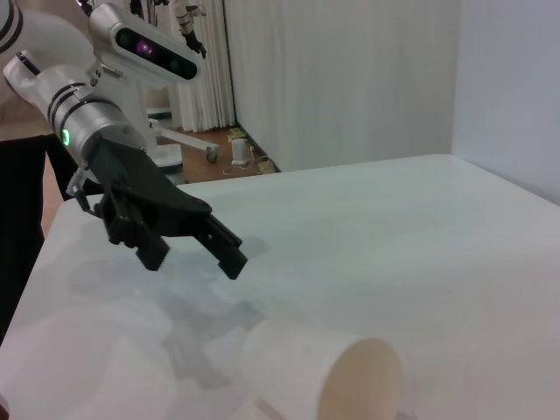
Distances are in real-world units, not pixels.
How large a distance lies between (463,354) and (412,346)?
0.120 feet

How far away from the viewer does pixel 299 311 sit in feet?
1.493

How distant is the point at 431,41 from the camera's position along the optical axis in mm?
1106

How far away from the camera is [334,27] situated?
1583 mm

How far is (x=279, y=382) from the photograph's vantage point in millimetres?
373

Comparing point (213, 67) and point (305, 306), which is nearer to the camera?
point (305, 306)

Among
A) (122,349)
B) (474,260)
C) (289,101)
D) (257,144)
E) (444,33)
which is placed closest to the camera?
(122,349)

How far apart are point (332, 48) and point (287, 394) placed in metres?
1.421

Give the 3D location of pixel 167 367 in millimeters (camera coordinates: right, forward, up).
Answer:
(-87, 394, -115)

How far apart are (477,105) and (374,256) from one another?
32.3 centimetres

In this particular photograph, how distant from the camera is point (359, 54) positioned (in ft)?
4.743

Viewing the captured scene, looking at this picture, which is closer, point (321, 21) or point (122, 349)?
point (122, 349)

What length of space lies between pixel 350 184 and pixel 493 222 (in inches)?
8.25

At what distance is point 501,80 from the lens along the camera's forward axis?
2.245ft

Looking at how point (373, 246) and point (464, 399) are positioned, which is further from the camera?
point (373, 246)

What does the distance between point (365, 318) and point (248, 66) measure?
8.195ft

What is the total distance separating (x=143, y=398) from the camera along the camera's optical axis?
0.364 metres

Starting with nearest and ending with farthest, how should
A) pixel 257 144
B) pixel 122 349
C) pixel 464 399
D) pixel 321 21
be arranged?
1. pixel 464 399
2. pixel 122 349
3. pixel 321 21
4. pixel 257 144

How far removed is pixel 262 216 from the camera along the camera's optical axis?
2.145 feet

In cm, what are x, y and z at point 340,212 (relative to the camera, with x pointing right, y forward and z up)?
(6.8, 65.4, -0.1)

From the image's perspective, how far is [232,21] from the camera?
3.001m

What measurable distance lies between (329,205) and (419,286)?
0.714 ft

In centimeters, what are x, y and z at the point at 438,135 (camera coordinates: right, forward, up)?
(32.4, 112.8, 16.2)
